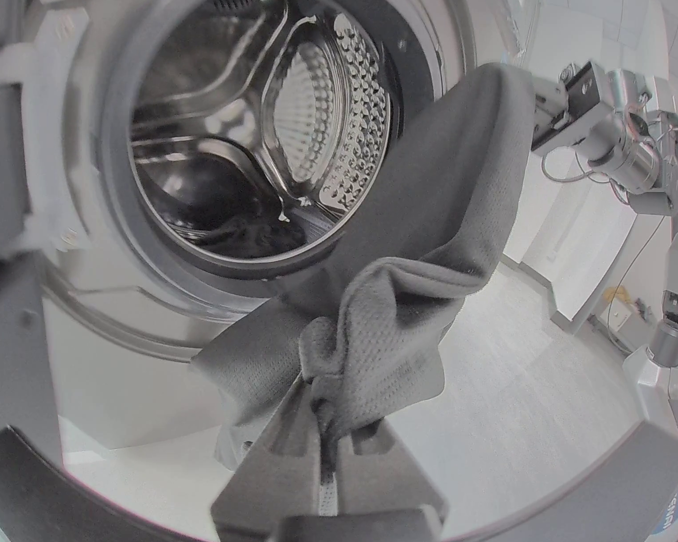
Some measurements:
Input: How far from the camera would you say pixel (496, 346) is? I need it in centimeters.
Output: Somewhere near 83.1 centimeters.
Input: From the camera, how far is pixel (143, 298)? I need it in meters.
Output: It's roughly 0.140 meters from the lens.
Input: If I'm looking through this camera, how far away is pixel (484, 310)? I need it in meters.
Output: 1.075 meters.
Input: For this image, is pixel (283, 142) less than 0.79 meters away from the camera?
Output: Yes
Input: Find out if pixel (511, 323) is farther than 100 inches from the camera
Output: No
